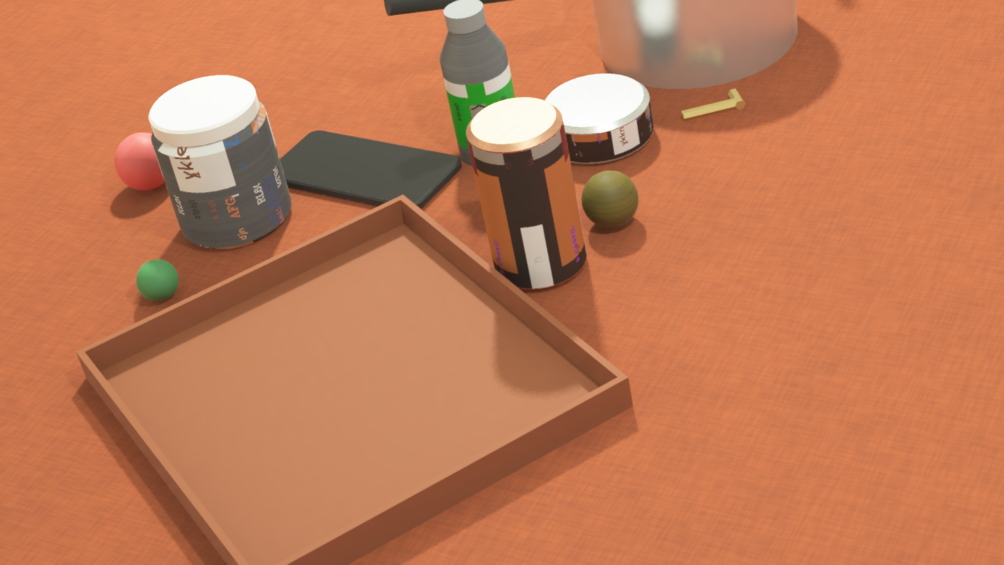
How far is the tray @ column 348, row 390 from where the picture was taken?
Somewhere near 3.9 feet.
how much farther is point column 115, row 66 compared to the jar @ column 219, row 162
Estimated 1.1 feet.
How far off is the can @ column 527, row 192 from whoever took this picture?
4.0 feet or so.
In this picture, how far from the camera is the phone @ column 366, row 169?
Approximately 4.6 feet.
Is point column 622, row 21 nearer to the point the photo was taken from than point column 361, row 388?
no
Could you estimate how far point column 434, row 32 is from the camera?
It's about 5.2 feet away.
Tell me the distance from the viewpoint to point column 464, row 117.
Its depth is about 4.5 feet.
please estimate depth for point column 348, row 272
Approximately 4.3 feet.
